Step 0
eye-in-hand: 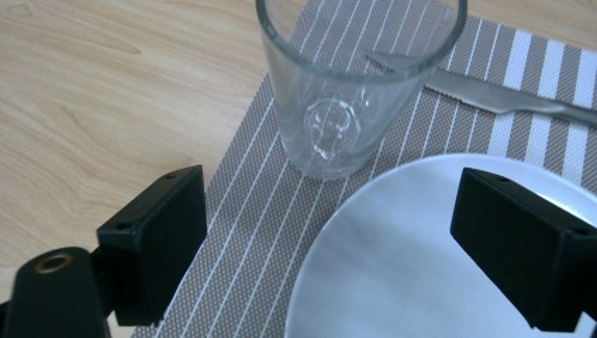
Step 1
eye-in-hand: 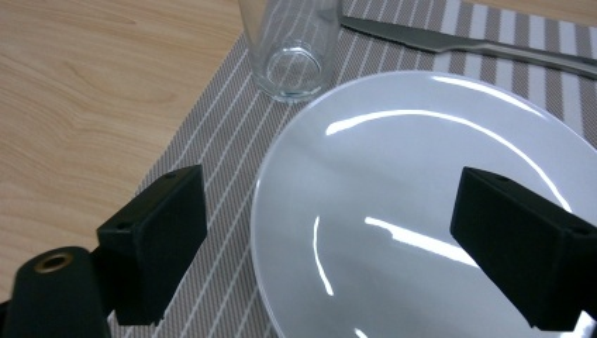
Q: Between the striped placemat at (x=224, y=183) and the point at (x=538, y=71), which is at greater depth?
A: the point at (x=538, y=71)
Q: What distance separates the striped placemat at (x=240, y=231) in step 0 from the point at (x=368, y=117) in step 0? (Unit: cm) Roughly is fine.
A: 11 cm
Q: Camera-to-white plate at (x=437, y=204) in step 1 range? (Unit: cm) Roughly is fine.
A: 18 cm
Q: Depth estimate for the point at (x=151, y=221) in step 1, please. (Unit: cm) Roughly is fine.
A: 7 cm
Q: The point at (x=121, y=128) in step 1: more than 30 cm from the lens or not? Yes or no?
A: no
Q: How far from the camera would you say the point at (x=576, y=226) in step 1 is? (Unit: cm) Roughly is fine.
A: 6 cm
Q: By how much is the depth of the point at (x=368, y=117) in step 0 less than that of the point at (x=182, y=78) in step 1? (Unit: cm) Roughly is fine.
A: 12 cm
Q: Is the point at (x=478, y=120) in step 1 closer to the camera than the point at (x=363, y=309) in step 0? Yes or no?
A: no
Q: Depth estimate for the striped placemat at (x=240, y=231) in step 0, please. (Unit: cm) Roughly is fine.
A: 18 cm
